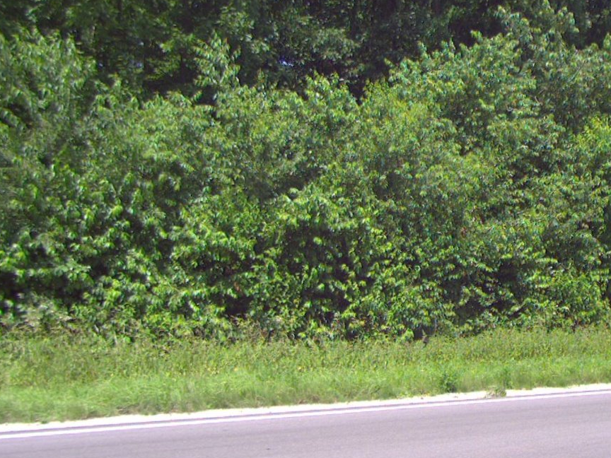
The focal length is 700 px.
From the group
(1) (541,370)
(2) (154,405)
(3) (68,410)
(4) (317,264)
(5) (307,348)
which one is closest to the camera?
(3) (68,410)

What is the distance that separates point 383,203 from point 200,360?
508 cm

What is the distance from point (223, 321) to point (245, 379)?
143 inches

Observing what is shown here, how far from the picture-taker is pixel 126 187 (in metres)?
12.6

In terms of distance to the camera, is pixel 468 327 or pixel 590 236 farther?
pixel 590 236

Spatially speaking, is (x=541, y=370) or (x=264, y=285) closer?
(x=541, y=370)

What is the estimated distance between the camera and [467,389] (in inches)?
393

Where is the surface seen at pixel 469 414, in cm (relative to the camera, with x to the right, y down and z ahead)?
(188, 204, 772)

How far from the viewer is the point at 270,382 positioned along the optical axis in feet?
30.1

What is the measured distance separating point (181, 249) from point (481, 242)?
6908mm

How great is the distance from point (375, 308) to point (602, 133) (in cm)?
787

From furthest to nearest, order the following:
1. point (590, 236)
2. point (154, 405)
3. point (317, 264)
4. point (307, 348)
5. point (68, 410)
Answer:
point (590, 236)
point (317, 264)
point (307, 348)
point (154, 405)
point (68, 410)

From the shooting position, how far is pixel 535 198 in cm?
1791

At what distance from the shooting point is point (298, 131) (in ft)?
49.7

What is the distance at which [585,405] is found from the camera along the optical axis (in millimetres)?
8360

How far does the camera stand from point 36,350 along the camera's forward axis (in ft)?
31.4

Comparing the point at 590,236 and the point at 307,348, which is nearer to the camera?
the point at 307,348

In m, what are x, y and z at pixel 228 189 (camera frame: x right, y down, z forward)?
(-1.39, -0.68, 13.06)

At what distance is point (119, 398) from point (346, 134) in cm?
778

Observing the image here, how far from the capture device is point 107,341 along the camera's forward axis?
36.9 ft

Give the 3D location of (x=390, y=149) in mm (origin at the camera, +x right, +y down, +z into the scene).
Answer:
(1695, -1512, 13873)

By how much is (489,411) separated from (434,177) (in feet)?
23.0

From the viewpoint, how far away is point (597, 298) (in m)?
15.8
